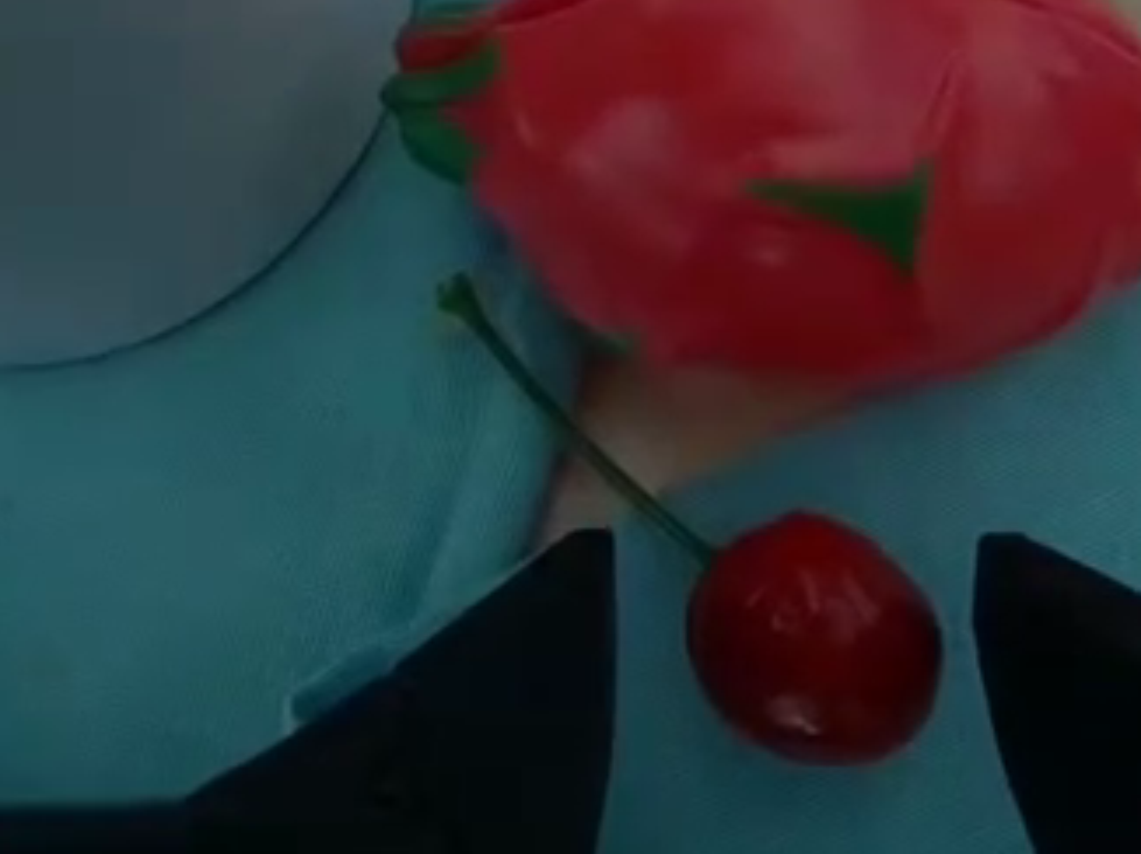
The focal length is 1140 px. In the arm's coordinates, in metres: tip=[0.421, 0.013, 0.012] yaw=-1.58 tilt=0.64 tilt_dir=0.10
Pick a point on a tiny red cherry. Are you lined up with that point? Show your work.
Tiny red cherry: pixel (817, 631)
Spot straight below the gripper: (803, 598)
Error right in the image: about 0.002 m
Error up in the image: about -0.003 m
Image right, in the arm's axes = (cos(yaw), sin(yaw)) = (cos(-1.58), sin(-1.58)) = (-0.009, -1.000)
Image up, in the arm's axes = (-sin(yaw), cos(yaw)) = (1.000, -0.009)
Move = error right * image right + error up * image up = 0.002 * (-0.009, -1.000) + (-0.003) * (1.000, -0.009) = (-0.003, -0.002) m
Goal = tip + move = (0.421, 0.013) + (-0.003, -0.002) = (0.418, 0.011) m
Length of the move = sqrt((-0.003)^2 + (-0.002)^2) = 0.004 m
Lined up (within 0.02 m)? 0.004 < 0.02, so yes
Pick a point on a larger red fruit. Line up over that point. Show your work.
Larger red fruit: pixel (792, 127)
Spot straight below the gripper: (803, 598)
Error right in the image: about 0.001 m
Error up in the image: about 0.033 m
Image right, in the arm's axes = (cos(yaw), sin(yaw)) = (cos(-1.58), sin(-1.58)) = (-0.009, -1.000)
Image up, in the arm's axes = (-sin(yaw), cos(yaw)) = (1.000, -0.009)
Move = error right * image right + error up * image up = 0.001 * (-0.009, -1.000) + 0.033 * (1.000, -0.009) = (0.033, -0.001) m
Goal = tip + move = (0.421, 0.013) + (0.033, -0.001) = (0.454, 0.012) m
Length of the move = sqrt(0.033^2 + (-0.001)^2) = 0.033 m
Lined up before the move (within 0.02 m)? 0.033 >= 0.02, so no
